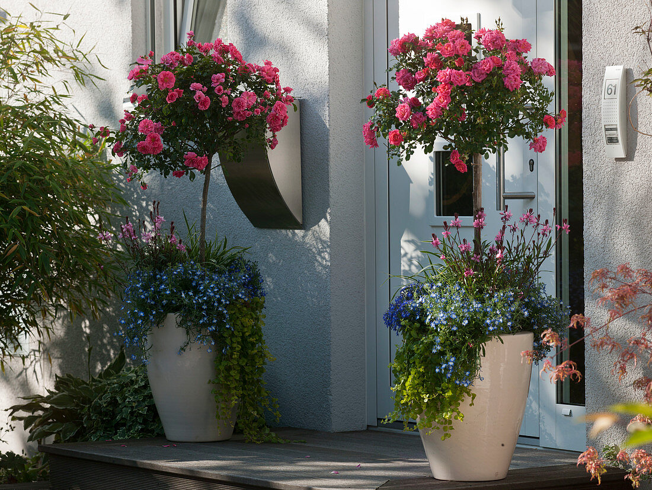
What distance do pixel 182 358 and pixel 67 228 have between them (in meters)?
1.59

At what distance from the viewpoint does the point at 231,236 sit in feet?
28.1

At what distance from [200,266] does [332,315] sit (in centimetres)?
97

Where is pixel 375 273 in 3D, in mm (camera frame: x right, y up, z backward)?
(252, -143, -7937)

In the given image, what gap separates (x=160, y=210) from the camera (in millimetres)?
9289

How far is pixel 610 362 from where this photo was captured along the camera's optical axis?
5.71 meters

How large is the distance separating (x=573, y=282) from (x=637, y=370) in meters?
0.99

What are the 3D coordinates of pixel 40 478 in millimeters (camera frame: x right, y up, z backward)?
(-1529, -1250, -8344)

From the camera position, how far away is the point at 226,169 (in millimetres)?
7512

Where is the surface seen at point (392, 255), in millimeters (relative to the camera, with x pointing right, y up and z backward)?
(333, -55, -7852)

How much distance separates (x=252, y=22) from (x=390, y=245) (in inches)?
57.3

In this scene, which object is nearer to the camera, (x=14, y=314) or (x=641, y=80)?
(x=641, y=80)

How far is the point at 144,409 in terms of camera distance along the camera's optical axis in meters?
7.40

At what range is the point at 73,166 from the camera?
8094 millimetres

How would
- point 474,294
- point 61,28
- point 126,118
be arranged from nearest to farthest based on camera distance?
point 474,294
point 126,118
point 61,28

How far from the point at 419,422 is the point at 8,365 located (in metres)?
6.08

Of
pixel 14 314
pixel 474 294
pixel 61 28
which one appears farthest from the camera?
pixel 61 28

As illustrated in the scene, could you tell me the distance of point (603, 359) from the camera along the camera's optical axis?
574cm

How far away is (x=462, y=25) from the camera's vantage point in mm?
5574

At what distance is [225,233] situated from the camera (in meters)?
8.62

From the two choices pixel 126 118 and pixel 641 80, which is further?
pixel 126 118

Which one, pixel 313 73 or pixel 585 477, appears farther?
pixel 313 73

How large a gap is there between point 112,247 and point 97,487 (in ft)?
10.0
